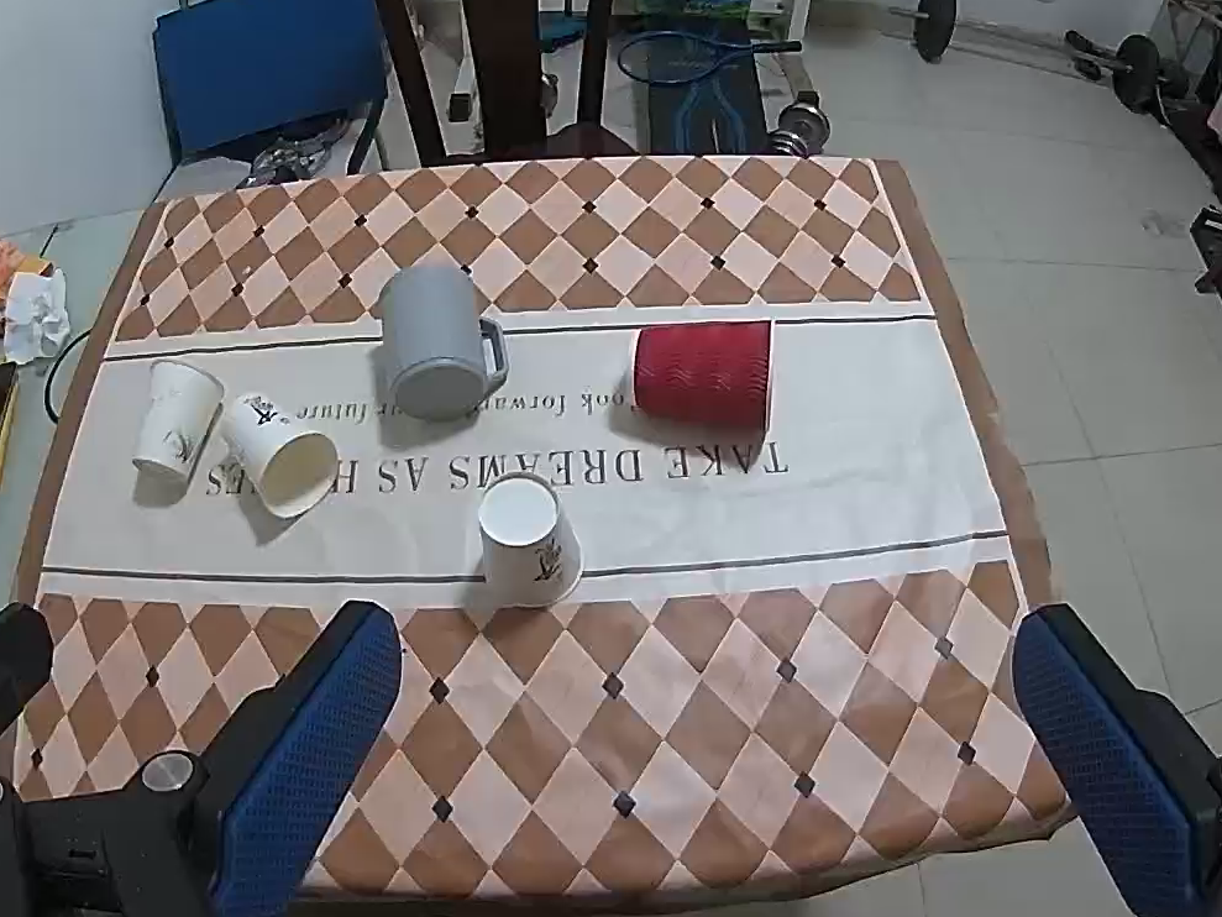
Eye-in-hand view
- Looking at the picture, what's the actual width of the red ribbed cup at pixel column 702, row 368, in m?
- 0.103 m
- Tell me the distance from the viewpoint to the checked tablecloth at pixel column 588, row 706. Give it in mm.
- 480 mm
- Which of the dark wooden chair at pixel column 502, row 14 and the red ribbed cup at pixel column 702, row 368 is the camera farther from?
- The dark wooden chair
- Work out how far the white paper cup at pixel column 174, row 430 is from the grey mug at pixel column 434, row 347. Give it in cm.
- 23.2 cm
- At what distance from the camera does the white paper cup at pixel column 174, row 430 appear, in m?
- 0.509 m
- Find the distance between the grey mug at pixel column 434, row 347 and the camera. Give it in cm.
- 54.8 cm
